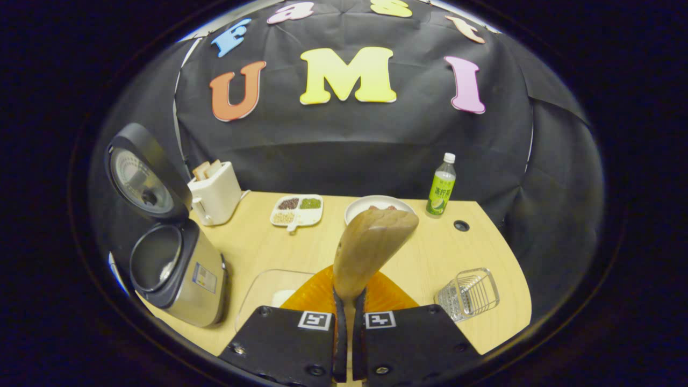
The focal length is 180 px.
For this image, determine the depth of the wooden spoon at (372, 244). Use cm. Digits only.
7.6
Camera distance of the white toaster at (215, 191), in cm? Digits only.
40.2
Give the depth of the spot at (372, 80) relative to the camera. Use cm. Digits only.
48.5
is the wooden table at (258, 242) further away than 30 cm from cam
yes
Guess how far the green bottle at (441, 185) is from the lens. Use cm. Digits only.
42.2
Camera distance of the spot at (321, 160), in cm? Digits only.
65.3
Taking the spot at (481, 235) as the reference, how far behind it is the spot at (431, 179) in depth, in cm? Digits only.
27.7
